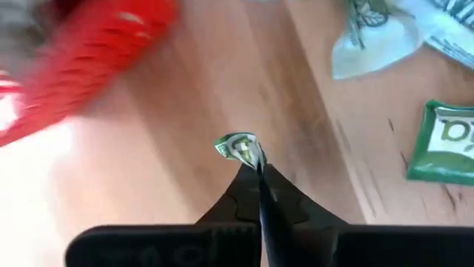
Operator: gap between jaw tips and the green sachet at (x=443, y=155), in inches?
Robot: 3.1 in
